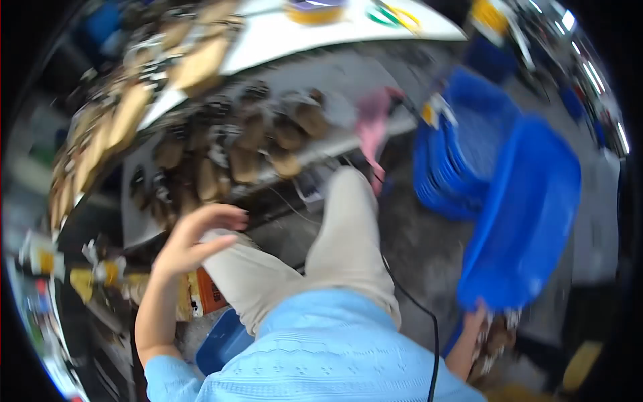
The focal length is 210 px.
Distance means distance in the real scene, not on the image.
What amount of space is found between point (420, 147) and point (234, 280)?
862mm

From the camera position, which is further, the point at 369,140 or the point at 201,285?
the point at 201,285

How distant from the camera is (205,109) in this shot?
59.8 centimetres

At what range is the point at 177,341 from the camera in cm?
86.2

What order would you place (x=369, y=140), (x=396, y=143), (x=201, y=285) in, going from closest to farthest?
(x=369, y=140)
(x=201, y=285)
(x=396, y=143)

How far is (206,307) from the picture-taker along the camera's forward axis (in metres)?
0.679

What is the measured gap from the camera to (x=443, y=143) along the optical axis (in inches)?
23.96

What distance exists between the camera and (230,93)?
67.2 centimetres

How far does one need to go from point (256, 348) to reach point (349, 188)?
50.1 cm

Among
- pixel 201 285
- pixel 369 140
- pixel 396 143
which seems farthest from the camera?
pixel 396 143

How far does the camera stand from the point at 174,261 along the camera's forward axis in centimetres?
22.6

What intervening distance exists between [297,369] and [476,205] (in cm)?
72.1

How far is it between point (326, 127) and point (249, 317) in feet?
1.957

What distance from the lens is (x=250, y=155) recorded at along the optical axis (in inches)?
22.31

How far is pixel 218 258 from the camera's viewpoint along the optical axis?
53.9cm

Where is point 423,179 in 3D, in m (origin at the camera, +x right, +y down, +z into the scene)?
(0.450, -0.118, 0.815)

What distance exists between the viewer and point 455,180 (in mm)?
612

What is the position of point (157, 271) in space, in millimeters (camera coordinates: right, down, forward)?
(-234, 93, 219)

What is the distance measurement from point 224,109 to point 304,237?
0.742 m

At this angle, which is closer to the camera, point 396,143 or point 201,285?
point 201,285

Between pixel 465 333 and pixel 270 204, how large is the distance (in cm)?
96.0

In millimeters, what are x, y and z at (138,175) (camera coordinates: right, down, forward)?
(-778, -136, 626)
